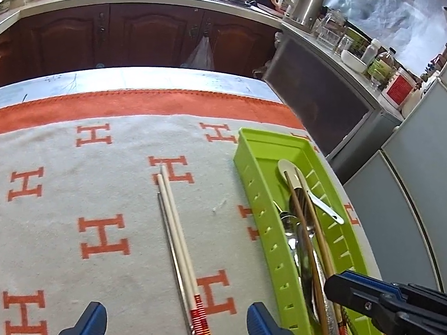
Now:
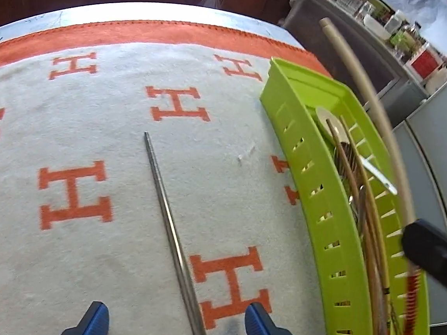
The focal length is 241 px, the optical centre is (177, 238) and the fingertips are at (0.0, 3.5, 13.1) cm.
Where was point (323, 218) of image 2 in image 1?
[272, 248]
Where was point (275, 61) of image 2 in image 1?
[242, 130]
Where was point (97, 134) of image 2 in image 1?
[116, 195]
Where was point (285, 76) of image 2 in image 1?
[249, 144]
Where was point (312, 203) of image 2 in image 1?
[266, 239]
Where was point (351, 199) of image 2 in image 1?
[290, 235]
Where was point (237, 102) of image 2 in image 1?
[214, 166]
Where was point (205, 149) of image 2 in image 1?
[189, 205]
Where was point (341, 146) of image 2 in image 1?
[294, 192]
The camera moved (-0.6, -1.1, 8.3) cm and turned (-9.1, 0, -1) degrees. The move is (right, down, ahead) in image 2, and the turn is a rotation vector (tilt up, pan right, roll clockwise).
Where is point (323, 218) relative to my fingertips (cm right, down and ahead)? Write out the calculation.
In image 1: (272, 248)
Lens distortion: too large to triangulate
Depth ≈ 14.8 cm
Right of the camera ≈ 10.3 cm
Down from the camera ≈ -1.4 cm
Offset = (right, down, depth) − fingertips = (10.3, -1.4, 14.8) − (0.0, 3.5, 13.1) = (10.3, -4.9, 1.7) cm
If I closed now, would that point be between the fingertips? no
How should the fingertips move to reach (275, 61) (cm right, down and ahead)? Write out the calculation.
In image 1: (242, 130)
Lens distortion: too large to triangulate
Depth ≈ 16.0 cm
Right of the camera ≈ 8.8 cm
Down from the camera ≈ -16.0 cm
Offset = (right, down, depth) − fingertips = (8.8, -16.0, 16.0) − (0.0, 3.5, 13.1) = (8.8, -19.5, 2.9) cm
If I closed now, would that point be between the fingertips? no
